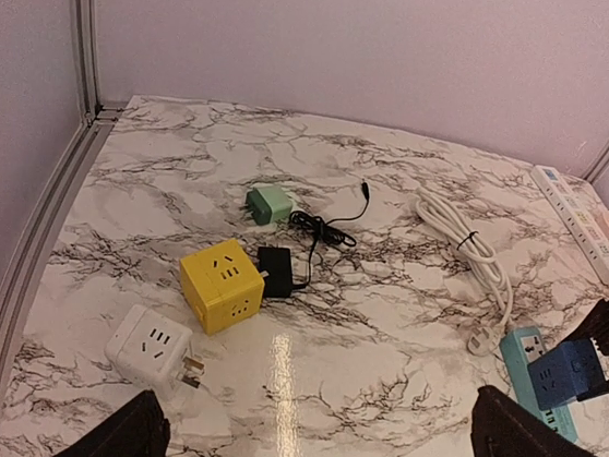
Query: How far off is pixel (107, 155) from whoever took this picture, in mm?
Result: 469mm
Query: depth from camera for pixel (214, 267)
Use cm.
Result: 32.2cm
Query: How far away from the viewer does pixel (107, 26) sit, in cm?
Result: 47.9cm
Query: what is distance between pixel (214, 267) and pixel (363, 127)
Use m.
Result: 0.445m
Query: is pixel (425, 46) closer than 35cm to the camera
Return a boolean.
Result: false
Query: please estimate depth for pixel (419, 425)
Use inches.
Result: 12.4in
